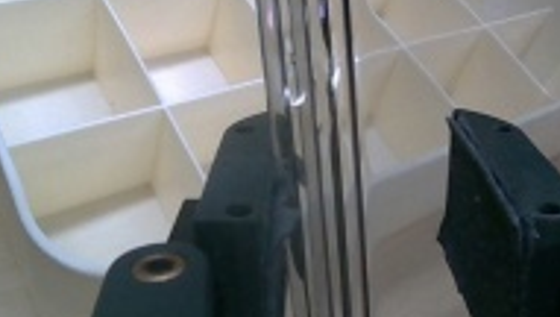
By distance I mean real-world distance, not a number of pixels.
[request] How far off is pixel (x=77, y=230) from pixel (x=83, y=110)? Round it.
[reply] ~2 inches
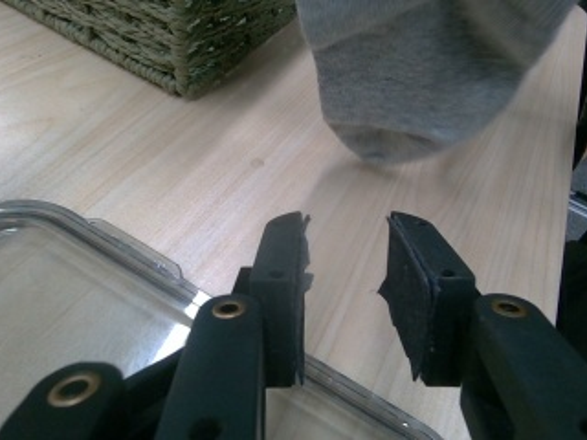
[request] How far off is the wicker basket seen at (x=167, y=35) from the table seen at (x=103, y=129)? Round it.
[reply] ~2 inches
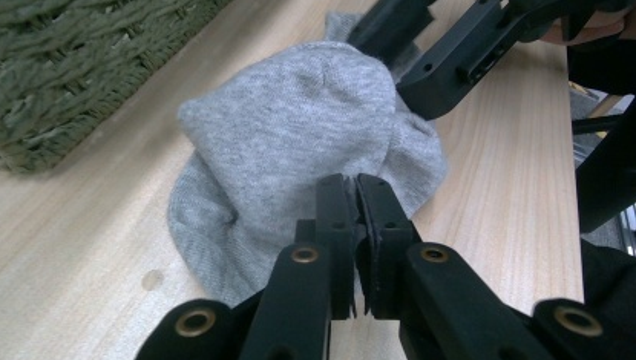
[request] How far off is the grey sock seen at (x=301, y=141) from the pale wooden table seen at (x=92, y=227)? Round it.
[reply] ~3 inches
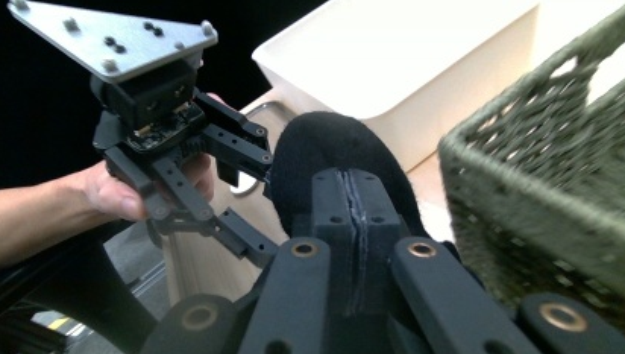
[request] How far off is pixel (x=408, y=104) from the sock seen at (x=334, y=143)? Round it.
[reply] ~5 inches
